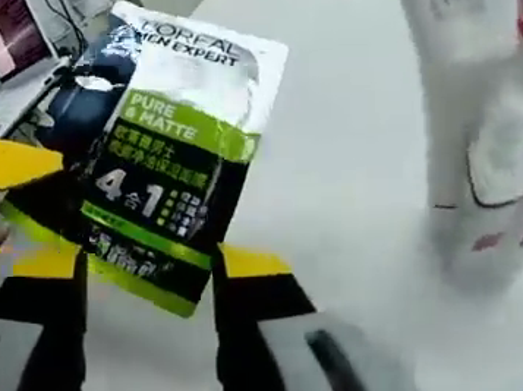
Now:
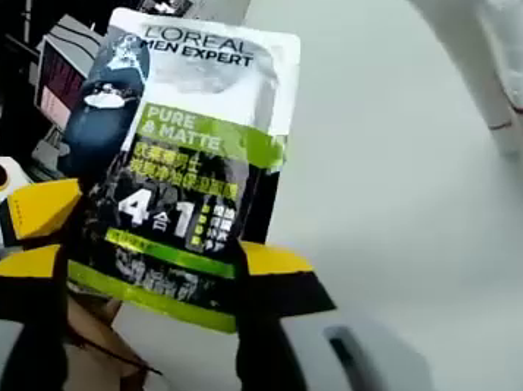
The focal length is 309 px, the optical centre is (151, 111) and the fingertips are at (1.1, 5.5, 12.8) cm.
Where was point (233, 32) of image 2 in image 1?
[223, 34]
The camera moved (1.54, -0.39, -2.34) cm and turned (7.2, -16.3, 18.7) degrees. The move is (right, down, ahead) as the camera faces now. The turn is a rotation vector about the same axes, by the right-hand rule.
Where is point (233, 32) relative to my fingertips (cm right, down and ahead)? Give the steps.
Same point in image 1: (223, 34)
Lens distortion: small
Corrected for the turn = (223, 34) rotated by (-7.2, 16.3, -18.7) degrees = (294, 33)
Disparity in x = 294 − 233 = 61 px
Pixels from centre = 294 − 151 = 143 px
Depth = (focal length × move right − pixels from centre × move ahead) ÷ disparity = (309 × 1.54 − 143 × (-2.34)) ÷ 61 = (475.86 − (-334.62)) ÷ 61 = 810.48 ÷ 61 = 13.3 cm
Right of the camera ≈ 3.7 cm
Down from the camera ≈ -3.6 cm
From the fingertips = (right, down, depth) − fingertips = (3.7, -3.6, 13.3) − (1.1, 5.5, 12.8) = (2.6, -9.1, 0.5) cm
Between the fingers? no
